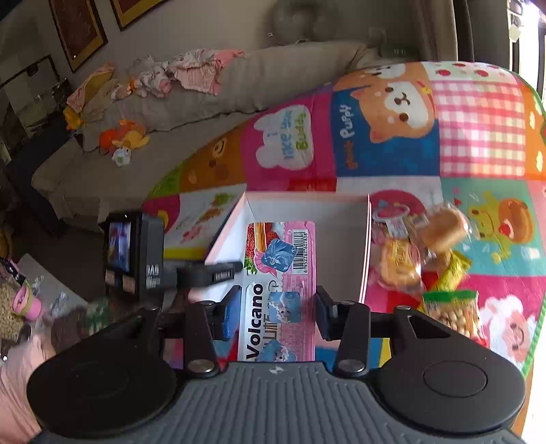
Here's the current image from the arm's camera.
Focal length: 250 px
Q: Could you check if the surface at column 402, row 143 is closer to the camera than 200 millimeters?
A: no
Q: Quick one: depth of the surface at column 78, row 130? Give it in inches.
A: 61 inches
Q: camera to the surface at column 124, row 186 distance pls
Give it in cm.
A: 95 centimeters
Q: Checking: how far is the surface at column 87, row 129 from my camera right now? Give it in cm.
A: 153 centimeters
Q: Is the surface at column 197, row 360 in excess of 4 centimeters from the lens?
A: yes
